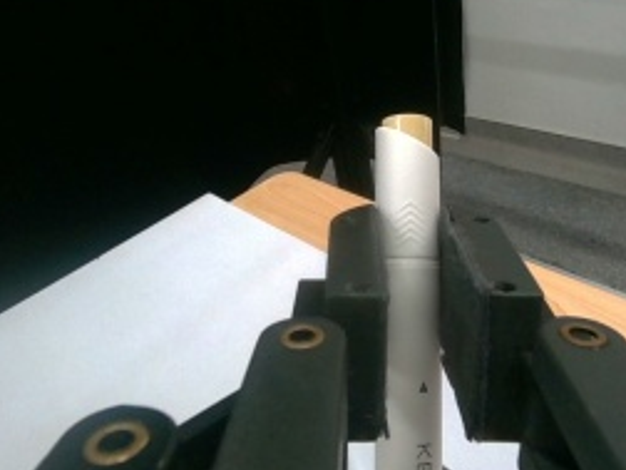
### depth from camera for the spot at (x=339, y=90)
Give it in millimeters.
About 1416 mm.

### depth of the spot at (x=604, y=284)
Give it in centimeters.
Roughly 120.9 cm from the viewpoint.

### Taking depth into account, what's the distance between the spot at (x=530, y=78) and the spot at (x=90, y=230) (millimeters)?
roughly 1301 mm

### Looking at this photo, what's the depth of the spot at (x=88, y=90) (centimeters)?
About 87.5 cm.

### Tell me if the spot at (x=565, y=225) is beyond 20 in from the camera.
Yes

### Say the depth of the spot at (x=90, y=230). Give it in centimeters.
94.0 cm.

